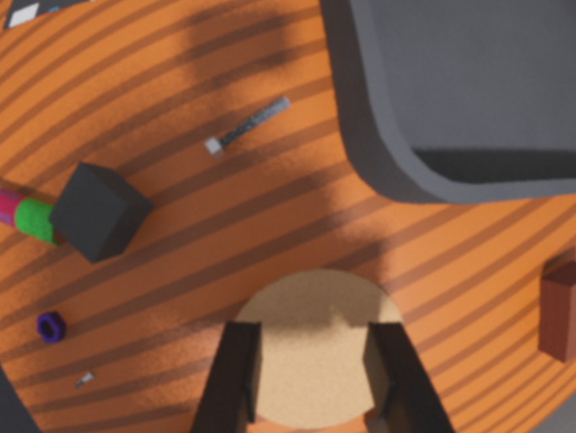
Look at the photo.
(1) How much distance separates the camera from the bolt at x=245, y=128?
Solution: 13.3 cm
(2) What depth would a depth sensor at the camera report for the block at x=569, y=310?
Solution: 12.5 cm
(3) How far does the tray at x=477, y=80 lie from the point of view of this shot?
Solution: 14.2 cm
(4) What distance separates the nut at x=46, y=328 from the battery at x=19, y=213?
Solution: 6.6 cm
